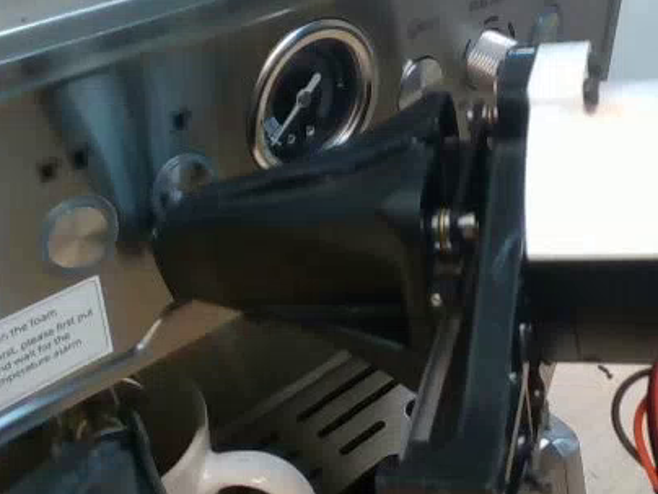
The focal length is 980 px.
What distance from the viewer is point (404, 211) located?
0.642 ft

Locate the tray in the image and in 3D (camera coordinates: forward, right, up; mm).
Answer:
[352, 416], at (485, 11, -84)

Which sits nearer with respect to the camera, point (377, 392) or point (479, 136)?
point (479, 136)

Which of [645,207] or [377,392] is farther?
[377,392]

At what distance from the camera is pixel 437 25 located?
0.956 feet

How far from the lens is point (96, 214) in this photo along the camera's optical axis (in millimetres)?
232

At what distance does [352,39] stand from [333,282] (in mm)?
83

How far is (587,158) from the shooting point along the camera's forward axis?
187 mm

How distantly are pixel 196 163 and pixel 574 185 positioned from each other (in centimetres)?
10.0

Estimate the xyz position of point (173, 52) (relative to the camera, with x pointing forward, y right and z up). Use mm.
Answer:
(229, -35, 43)

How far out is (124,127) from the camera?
22.7cm

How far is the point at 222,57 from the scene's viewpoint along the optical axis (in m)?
0.239

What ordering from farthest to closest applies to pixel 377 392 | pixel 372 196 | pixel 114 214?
pixel 377 392 > pixel 114 214 > pixel 372 196

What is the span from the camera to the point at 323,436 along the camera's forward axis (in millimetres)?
476

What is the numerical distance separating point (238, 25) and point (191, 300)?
2.65 inches

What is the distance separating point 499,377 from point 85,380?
0.409 ft

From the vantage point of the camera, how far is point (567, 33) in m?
0.343

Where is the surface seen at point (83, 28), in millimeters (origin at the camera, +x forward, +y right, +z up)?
(211, -50, 45)
